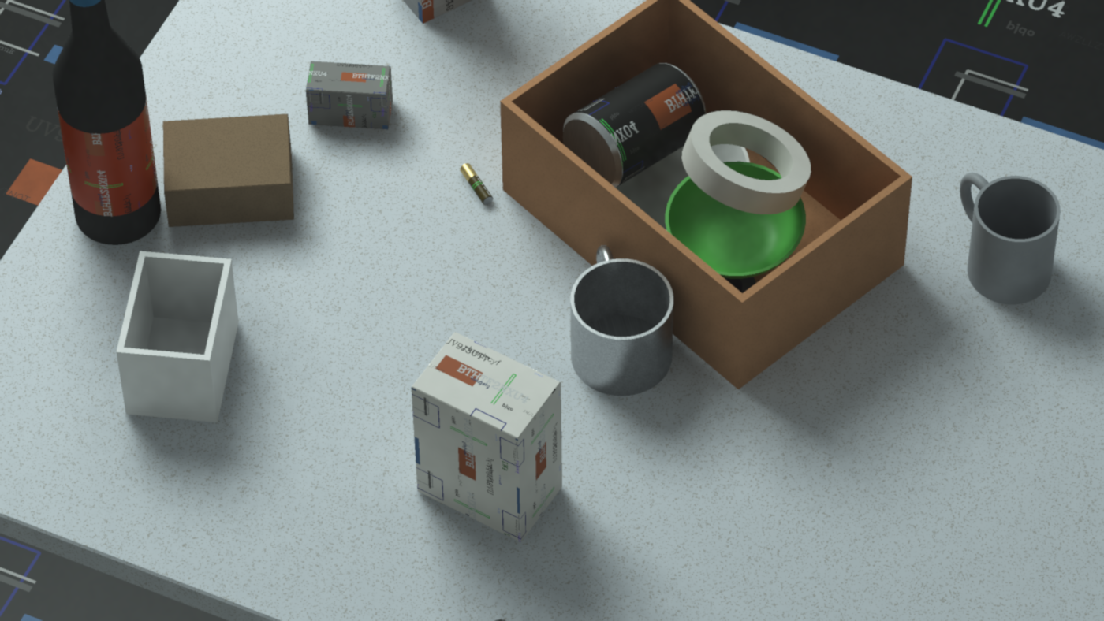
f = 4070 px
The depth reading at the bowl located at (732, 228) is 3.51 m.
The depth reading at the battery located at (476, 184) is 3.59 m.
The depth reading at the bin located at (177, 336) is 3.49 m.
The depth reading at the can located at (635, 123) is 3.50 m.
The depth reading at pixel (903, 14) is 4.92 m.
